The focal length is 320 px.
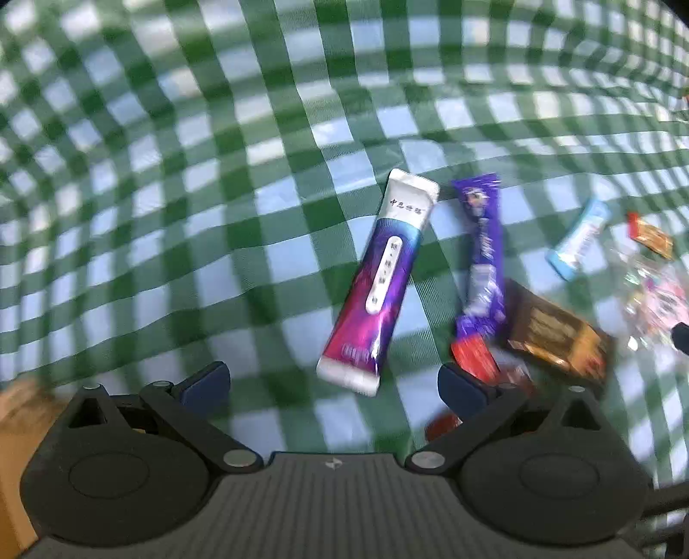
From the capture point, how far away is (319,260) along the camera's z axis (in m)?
0.23

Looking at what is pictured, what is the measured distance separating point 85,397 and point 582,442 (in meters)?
0.14

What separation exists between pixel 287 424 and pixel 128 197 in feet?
0.86

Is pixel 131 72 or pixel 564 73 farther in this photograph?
pixel 564 73

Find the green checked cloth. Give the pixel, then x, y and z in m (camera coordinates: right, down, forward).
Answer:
(259,129), at (-0.071, -0.148, 0.267)

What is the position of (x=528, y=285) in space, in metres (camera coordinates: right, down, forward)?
(0.144, -0.003, 0.211)

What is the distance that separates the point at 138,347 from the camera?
0.728 feet

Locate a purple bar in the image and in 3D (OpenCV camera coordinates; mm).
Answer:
(485, 258), at (101, -21, 201)

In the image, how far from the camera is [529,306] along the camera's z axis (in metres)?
0.20

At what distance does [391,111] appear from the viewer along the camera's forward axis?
26.7 centimetres

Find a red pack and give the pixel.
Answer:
[474, 361]

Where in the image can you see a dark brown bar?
(556, 336)

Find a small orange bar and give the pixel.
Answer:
[650, 237]

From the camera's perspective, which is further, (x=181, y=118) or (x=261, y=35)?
(x=181, y=118)

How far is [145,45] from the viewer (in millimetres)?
178

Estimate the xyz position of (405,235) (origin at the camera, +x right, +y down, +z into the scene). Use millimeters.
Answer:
(50, -39, 227)

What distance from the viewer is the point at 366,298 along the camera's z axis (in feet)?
0.70

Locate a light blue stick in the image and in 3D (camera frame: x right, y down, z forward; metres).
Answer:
(579,243), at (0.210, -0.039, 0.217)

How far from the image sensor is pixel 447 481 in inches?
2.05

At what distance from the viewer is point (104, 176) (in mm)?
261

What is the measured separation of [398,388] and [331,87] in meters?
0.27

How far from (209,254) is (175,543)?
23.0cm
